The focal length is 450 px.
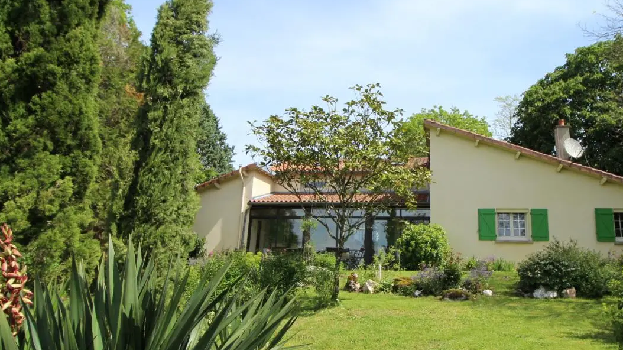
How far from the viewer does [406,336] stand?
697cm

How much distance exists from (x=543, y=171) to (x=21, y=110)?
1523cm

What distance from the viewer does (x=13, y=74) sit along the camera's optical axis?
6.31 meters

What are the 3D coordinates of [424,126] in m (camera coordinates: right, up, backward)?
(4.74, 1.99, -18.05)

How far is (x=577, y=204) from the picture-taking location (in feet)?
48.8

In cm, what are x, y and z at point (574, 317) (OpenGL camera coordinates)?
(494, -268, -779)

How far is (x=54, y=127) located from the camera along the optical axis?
6.40 m

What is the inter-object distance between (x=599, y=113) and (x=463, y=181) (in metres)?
9.60

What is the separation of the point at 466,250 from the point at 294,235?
8.03 metres

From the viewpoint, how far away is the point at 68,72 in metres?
6.58

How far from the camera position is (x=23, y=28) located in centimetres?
652

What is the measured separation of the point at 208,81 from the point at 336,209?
163 inches

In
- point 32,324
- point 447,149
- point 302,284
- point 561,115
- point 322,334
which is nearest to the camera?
point 32,324

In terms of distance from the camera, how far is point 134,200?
9.84 m

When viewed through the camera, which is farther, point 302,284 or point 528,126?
point 528,126

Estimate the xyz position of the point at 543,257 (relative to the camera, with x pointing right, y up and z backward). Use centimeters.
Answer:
(568, -202, -1025)

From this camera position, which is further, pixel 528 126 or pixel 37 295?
pixel 528 126

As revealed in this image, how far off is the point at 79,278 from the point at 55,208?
443 centimetres

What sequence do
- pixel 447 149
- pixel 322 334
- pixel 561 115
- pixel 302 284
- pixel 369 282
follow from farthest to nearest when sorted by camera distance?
pixel 561 115
pixel 447 149
pixel 369 282
pixel 302 284
pixel 322 334

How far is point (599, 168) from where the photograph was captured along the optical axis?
19436mm

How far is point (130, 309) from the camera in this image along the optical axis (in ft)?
6.77

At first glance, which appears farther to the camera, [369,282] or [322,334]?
[369,282]

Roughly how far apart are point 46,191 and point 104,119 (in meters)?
8.68
